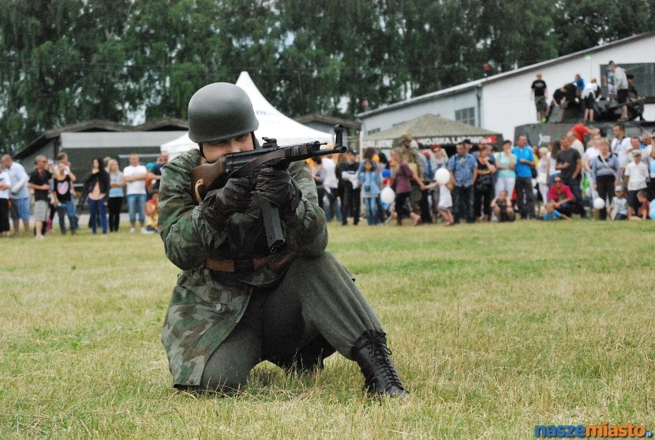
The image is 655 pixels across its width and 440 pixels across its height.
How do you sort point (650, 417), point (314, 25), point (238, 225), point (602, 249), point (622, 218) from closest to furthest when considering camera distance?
point (650, 417)
point (238, 225)
point (602, 249)
point (622, 218)
point (314, 25)

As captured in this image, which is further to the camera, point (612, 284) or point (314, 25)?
point (314, 25)

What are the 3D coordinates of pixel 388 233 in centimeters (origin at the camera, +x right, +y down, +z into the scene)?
(118, 26, 1823)

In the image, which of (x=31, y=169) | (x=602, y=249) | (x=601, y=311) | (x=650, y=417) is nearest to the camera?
(x=650, y=417)

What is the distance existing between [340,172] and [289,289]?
19257 mm

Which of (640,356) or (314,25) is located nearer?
(640,356)

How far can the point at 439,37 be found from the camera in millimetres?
59156

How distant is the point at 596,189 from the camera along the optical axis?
20016mm

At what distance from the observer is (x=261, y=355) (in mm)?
4719

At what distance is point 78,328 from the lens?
23.5 ft

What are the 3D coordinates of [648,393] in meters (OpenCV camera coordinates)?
(1.35, 0.73, 3.99)

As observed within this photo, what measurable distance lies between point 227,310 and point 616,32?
65.5m

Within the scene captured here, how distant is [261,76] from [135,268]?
149ft

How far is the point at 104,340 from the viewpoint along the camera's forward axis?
650 centimetres

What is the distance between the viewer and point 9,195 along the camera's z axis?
870 inches

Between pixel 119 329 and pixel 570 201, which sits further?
pixel 570 201

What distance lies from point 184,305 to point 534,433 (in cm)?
187

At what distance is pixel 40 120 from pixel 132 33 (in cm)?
736

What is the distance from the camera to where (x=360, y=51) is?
198 feet

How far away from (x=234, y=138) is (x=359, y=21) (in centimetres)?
5572

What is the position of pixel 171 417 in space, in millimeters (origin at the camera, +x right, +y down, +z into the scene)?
(-645, 816, 3916)

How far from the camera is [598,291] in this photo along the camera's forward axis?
25.7 feet

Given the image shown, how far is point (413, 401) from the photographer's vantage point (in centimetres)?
404
